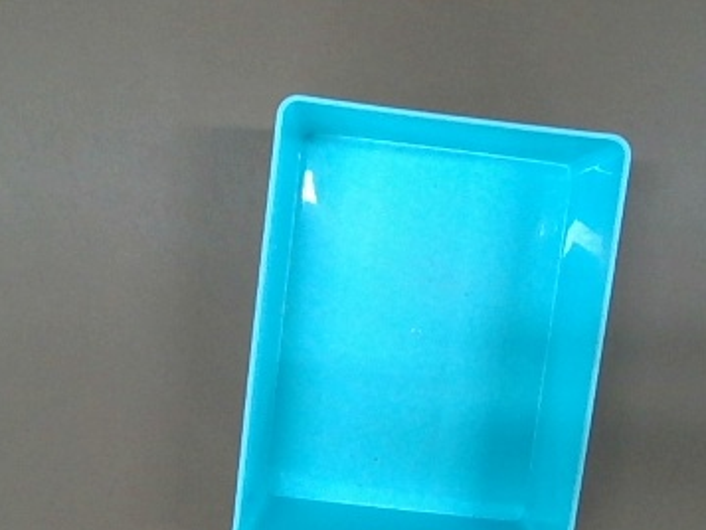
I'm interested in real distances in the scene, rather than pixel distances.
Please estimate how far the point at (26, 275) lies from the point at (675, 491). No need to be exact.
57 cm
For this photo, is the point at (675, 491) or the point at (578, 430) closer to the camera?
the point at (578, 430)
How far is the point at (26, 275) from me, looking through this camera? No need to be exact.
63 cm
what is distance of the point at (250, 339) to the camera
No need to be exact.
63 cm
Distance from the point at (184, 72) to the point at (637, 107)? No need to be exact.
36 cm
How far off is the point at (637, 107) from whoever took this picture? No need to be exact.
62 cm
